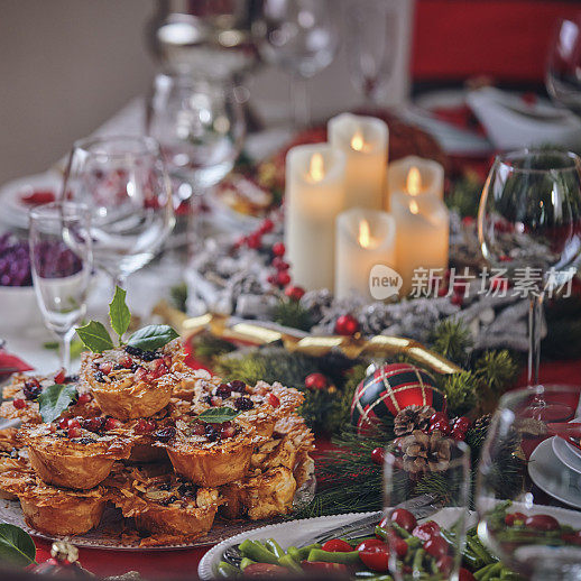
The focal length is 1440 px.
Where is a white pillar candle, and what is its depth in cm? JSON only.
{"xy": [312, 212], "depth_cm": 144.6}
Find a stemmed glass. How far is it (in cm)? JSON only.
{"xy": [536, 229], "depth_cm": 122.4}
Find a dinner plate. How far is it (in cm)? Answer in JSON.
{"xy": [114, 523], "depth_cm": 111.2}
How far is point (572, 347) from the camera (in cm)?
140.5
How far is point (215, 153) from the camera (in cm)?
167.0
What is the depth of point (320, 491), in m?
1.139
